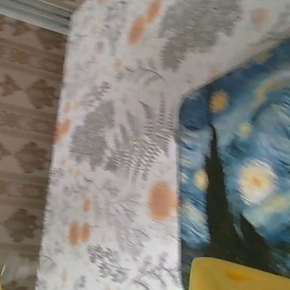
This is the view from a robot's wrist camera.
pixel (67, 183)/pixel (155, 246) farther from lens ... pixel (67, 183)
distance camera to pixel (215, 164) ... 21.9 centimeters
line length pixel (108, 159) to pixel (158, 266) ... 17.6 centimeters
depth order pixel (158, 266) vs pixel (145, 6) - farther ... pixel (145, 6)
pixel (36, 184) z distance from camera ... 76.0 centimeters
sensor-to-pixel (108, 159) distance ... 49.8 centimeters
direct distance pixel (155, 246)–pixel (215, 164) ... 18.5 centimeters
